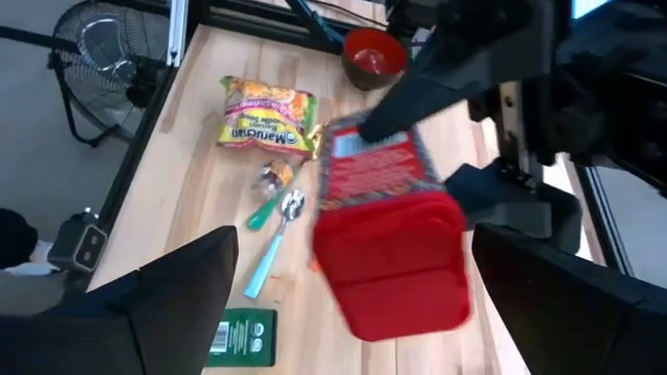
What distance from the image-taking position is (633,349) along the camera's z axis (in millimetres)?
62

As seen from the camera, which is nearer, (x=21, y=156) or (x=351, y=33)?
(x=351, y=33)

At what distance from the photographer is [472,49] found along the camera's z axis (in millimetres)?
149

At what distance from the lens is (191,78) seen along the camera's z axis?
53.8 cm

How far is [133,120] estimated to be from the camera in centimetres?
122.0

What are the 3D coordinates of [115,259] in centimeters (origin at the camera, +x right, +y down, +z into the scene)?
(-25.3, 8.6, 39.2)

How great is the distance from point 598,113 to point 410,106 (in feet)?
0.292

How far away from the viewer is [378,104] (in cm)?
14.8

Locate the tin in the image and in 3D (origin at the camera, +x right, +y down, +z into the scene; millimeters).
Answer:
(386,225), at (16, 11, 99)

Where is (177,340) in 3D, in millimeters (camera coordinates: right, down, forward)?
(-34, 34, 73)

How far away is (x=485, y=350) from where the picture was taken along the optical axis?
0.436 m

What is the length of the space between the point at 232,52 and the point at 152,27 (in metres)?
0.547

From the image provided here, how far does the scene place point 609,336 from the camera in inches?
2.59

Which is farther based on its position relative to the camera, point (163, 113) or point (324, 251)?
point (163, 113)

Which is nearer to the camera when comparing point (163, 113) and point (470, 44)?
point (470, 44)

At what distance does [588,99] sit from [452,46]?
6.4cm

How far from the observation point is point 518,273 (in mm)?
92

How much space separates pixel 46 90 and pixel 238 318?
1.565m
